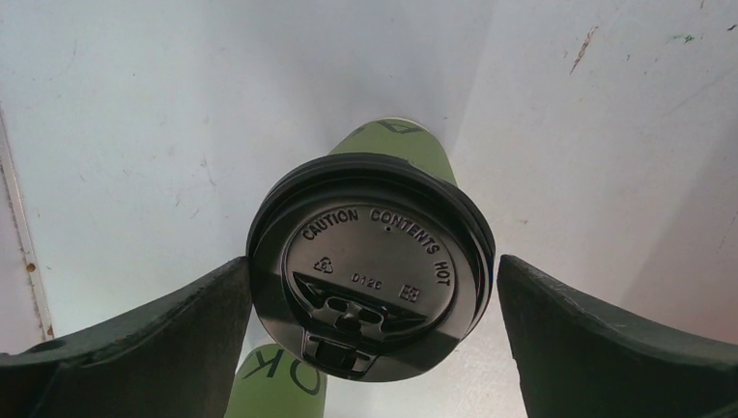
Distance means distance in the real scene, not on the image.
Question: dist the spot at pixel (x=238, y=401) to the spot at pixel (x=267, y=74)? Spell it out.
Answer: twenty centimetres

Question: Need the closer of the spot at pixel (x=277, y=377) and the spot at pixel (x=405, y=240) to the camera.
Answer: the spot at pixel (x=405, y=240)

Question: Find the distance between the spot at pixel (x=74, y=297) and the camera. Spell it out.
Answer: thirty-three centimetres

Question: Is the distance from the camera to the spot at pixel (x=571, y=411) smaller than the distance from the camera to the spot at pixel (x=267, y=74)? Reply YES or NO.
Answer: YES

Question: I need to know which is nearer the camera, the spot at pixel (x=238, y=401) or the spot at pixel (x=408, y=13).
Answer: the spot at pixel (x=408, y=13)

